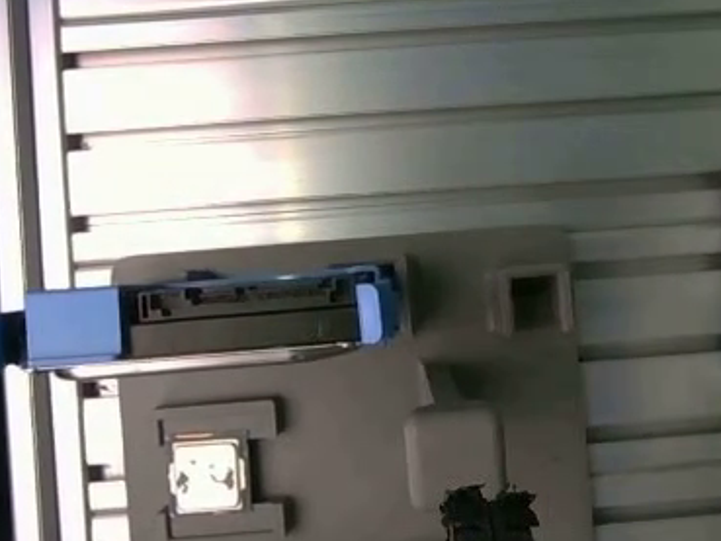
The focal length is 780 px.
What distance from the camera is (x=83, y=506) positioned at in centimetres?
38.0

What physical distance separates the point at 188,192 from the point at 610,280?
0.208 m

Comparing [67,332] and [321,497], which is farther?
[321,497]

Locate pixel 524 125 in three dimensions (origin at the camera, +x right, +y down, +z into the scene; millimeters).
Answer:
(80, -70, 368)

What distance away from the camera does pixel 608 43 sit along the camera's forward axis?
14.41 inches

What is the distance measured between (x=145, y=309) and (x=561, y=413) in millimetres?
217

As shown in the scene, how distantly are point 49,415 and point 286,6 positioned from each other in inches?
8.95

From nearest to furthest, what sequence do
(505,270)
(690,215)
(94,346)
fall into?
1. (94,346)
2. (505,270)
3. (690,215)

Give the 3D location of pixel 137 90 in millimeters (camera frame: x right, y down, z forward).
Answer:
(-106, -87, 380)

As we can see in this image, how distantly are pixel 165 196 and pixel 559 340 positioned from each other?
7.91 inches

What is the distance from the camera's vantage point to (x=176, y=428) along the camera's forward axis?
362mm

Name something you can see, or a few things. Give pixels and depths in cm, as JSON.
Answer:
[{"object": "grey holder", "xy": [528, 397], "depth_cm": 36.4}, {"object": "disk", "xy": [206, 321], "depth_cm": 22.2}]

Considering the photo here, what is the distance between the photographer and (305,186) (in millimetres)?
375

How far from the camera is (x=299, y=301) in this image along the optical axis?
0.220 m

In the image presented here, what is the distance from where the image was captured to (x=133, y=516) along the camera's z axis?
37.2cm

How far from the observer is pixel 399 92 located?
0.372 m

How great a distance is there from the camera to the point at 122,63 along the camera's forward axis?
381 mm

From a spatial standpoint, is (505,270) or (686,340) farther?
(686,340)
